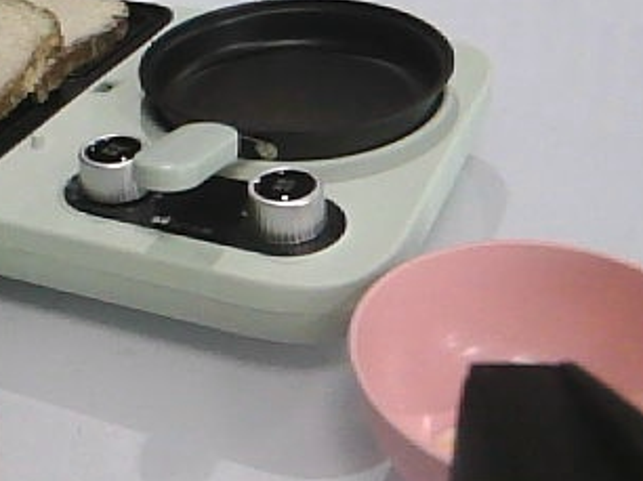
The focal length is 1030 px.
please estimate depth for the surface at [68, 61]
[cm] Format: JSON
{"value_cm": 56.5}
Is the distance from the camera to the surface at [192, 240] smaller than the distance from the camera to the surface at [412, 465]? Format: JSON
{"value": false}
The surface at [440, 194] — depth? [cm] Format: JSON
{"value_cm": 49.1}
Distance from the surface at [421, 479] to the surface at [263, 297]? [cm] Format: JSON
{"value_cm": 9.9}
Which would the camera see as farther away: the surface at [421, 479] or the surface at [263, 297]? Format: JSON
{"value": "surface at [263, 297]"}
If I'm looking through this camera, how far away is the surface at [520, 343]? [cm] Format: JSON
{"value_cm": 43.0}
I'm wondering how far the surface at [412, 465] is from the surface at [68, 61]. [cm] Format: JSON
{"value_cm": 32.3}
What distance is there between the surface at [520, 343] and the surface at [440, 194]? [cm] Format: JSON
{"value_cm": 9.0}
